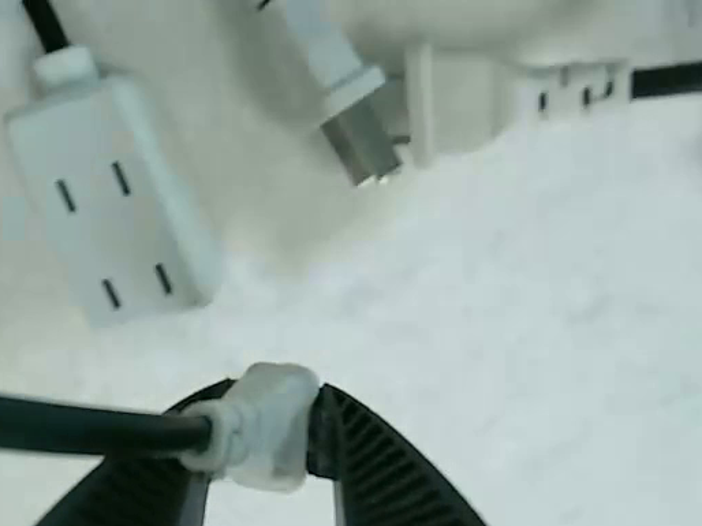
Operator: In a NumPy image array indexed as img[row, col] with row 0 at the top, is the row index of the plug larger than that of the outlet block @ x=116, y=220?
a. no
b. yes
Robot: b.
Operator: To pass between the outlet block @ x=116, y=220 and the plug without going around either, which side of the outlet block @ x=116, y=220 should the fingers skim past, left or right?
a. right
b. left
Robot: a.
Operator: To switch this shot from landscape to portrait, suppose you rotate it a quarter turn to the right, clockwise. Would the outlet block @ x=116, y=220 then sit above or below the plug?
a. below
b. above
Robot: b.
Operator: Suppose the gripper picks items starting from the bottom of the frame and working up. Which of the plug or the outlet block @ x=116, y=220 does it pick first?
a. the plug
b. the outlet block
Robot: a.
